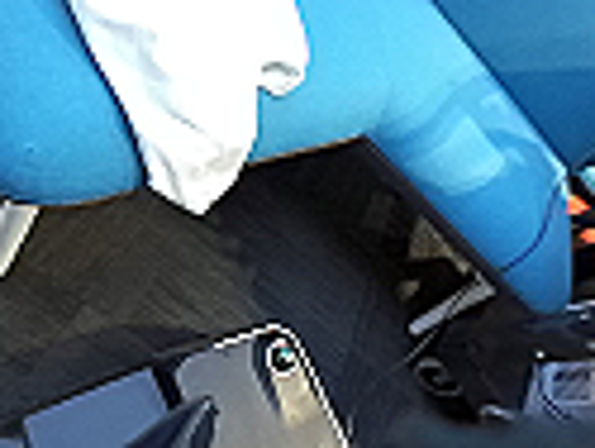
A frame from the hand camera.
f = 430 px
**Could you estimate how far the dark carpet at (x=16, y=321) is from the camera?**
Approx. 0.668 meters

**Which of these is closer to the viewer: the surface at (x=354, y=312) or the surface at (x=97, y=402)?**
The surface at (x=97, y=402)

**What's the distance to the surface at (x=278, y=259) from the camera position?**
Approx. 1.089 meters

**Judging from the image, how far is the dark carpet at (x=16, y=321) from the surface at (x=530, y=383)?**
Approx. 1.196 meters

